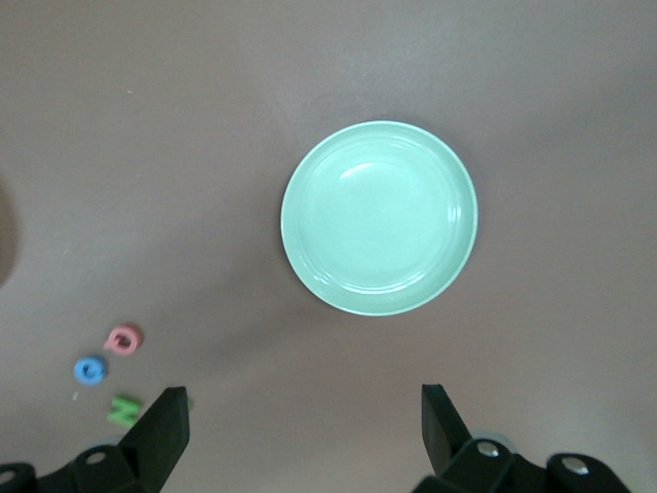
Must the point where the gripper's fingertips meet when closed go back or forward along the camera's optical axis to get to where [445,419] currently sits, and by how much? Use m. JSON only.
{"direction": "back", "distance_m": 0.043}

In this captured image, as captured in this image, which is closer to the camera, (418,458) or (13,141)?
(13,141)

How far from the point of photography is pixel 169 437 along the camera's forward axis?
0.132 m

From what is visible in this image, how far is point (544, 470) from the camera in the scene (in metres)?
0.100

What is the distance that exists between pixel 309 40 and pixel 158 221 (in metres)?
0.238

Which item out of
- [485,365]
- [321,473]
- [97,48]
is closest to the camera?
[97,48]

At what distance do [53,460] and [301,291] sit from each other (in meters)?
0.379

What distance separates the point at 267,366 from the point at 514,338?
0.950ft

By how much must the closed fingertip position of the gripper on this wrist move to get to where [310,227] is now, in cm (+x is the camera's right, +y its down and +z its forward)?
(-1.0, -8.1, 25.2)

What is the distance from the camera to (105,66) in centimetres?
38.1

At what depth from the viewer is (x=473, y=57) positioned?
0.387 meters

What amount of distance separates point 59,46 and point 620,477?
81.1 centimetres

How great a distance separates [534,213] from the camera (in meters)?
0.425

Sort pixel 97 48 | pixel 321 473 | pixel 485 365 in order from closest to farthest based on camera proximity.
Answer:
pixel 97 48
pixel 485 365
pixel 321 473

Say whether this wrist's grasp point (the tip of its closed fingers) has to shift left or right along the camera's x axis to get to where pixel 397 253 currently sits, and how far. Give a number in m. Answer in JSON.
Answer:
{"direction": "right", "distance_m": 0.083}

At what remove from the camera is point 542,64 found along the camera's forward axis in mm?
390

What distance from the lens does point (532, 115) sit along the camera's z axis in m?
0.401

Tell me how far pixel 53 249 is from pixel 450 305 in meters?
0.437

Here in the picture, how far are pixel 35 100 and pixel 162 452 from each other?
41.0 centimetres

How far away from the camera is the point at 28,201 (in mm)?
410

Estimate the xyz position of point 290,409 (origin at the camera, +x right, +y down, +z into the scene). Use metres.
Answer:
(-0.049, 0.193, 0.475)

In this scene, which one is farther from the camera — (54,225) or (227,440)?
(227,440)

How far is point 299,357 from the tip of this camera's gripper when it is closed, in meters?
0.304

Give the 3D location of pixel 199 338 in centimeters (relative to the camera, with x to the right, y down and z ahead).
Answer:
(-14.9, 10.3, 45.1)

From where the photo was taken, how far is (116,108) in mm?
390

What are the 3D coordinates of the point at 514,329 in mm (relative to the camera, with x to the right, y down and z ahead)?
(212, 94, 457)

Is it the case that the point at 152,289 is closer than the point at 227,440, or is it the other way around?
the point at 152,289
